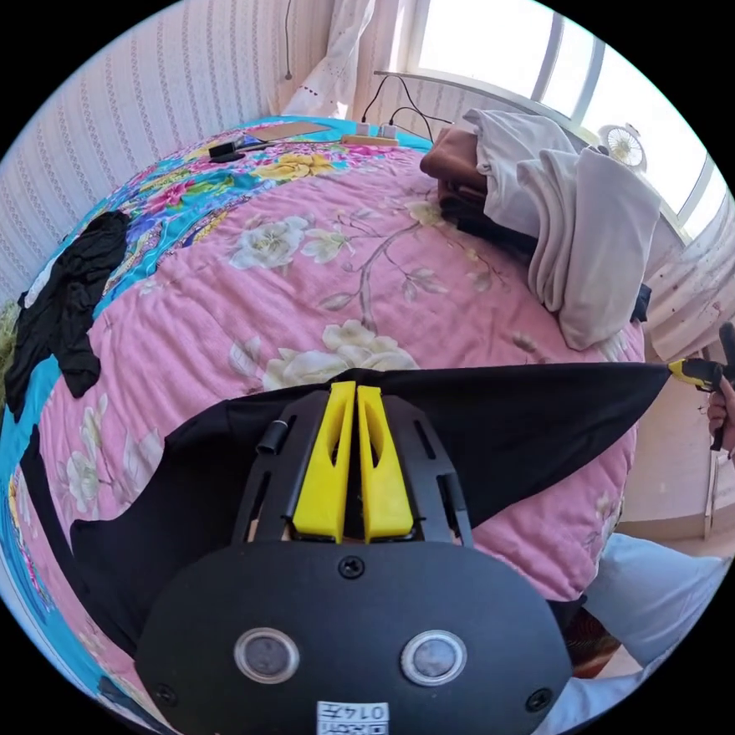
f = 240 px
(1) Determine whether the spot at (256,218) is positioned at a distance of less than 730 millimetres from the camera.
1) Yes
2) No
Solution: 1
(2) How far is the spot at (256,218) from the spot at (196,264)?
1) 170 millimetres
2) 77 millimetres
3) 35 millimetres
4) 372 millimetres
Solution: 1
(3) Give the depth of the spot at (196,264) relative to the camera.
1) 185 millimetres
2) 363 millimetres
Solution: 2
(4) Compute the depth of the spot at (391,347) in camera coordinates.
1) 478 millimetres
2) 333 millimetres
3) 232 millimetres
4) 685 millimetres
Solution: 2
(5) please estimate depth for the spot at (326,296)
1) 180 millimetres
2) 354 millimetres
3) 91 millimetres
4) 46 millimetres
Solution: 2
